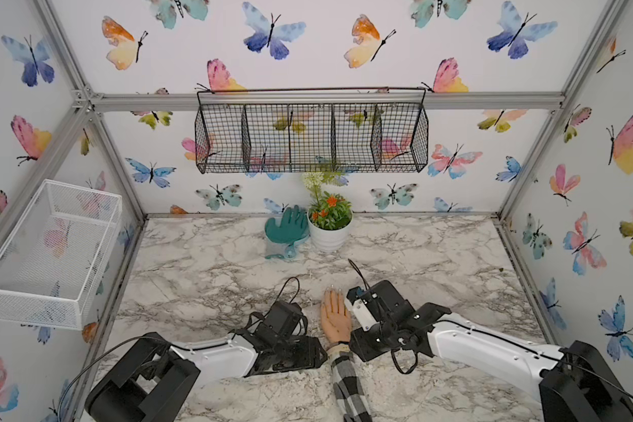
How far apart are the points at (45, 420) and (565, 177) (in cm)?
136.6
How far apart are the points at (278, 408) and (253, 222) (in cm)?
58.5
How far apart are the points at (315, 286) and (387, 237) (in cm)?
29.1
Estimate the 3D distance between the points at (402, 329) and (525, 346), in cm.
19.0
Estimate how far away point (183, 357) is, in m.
0.504
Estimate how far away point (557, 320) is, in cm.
103.1
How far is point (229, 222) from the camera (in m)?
1.219
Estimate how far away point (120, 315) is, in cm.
100.9
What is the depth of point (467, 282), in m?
1.073
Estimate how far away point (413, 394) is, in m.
0.878
